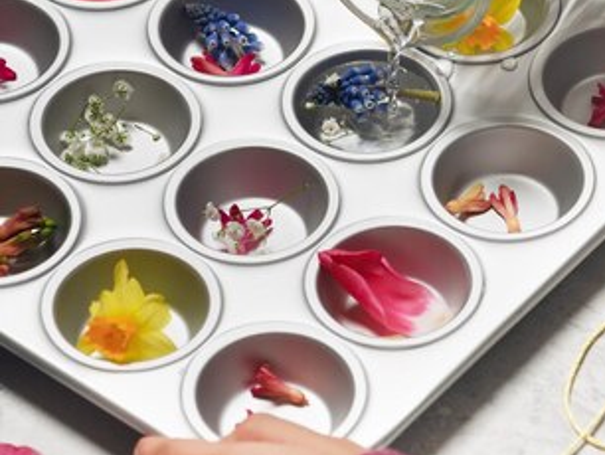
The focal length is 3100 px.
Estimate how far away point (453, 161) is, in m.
0.959
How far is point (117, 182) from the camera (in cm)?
93.7
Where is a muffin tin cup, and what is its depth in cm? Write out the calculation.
Position in the image: (287, 361)
Edge pixels: (182, 382), (364, 376)
Size in pixels = √((364 - 182)² + (382 - 376)²) = 182 px
True size ≈ 5.3 cm
Depth = focal length · true size / size in pixels = 3100 · 5.3 / 182 = 90.3 cm
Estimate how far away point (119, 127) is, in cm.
96.3
